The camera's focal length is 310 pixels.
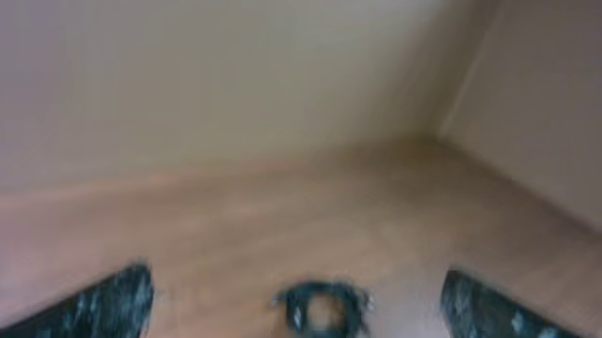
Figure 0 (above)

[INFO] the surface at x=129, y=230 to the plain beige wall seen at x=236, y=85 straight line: 12.7 in
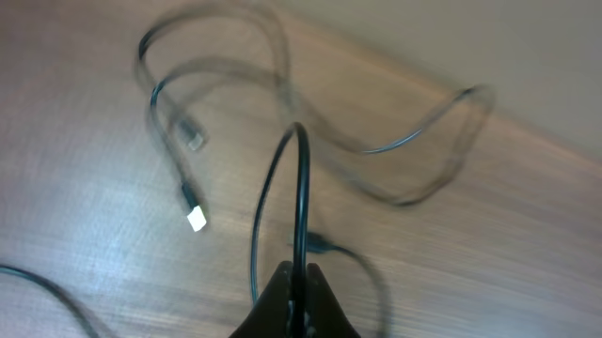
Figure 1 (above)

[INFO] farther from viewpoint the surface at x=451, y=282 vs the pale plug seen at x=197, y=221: The surface at x=451, y=282
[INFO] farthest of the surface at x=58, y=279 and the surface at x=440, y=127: The surface at x=440, y=127
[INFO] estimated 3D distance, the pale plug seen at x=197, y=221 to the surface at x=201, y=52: 5.5 in
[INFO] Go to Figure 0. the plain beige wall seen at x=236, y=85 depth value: 23.6 in
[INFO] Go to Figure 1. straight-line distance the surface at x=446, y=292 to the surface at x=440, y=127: 5.9 in
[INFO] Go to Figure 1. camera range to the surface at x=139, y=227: 8.0 in
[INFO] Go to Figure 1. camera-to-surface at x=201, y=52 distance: 9.9 in
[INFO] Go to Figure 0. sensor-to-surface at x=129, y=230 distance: 18.0 in
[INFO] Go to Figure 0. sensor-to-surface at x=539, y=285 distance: 21.4 in
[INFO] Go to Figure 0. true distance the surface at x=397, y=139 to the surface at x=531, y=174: 14.8 in
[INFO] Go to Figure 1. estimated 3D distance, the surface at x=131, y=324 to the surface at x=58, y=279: 2.0 in
